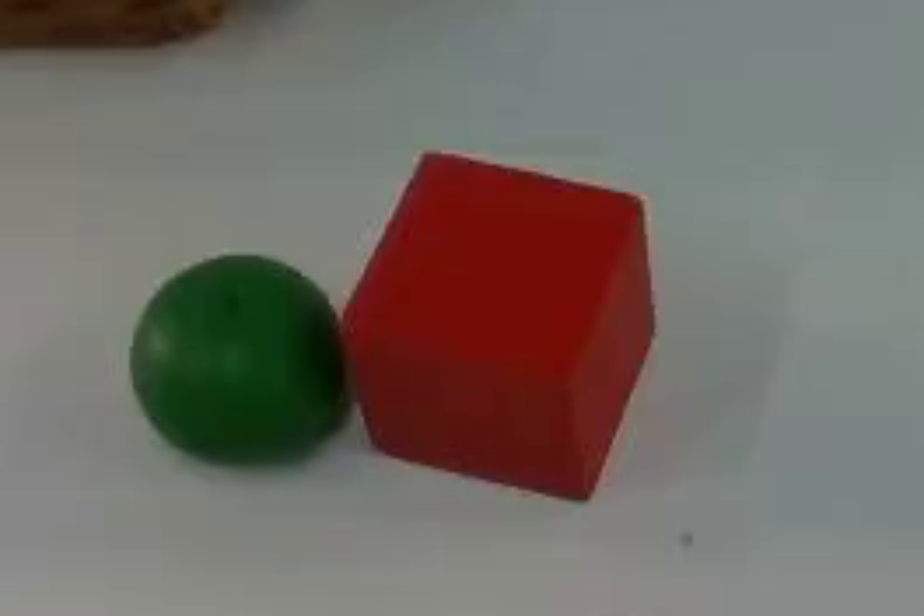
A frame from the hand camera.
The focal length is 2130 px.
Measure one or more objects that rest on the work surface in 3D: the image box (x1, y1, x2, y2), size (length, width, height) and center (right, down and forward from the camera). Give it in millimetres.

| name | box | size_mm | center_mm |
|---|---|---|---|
| red cube | [343, 154, 654, 500] | [52, 49, 49] | [12, 7, 456] |
| green ball | [130, 256, 346, 466] | [39, 37, 42] | [-43, 17, 462] |

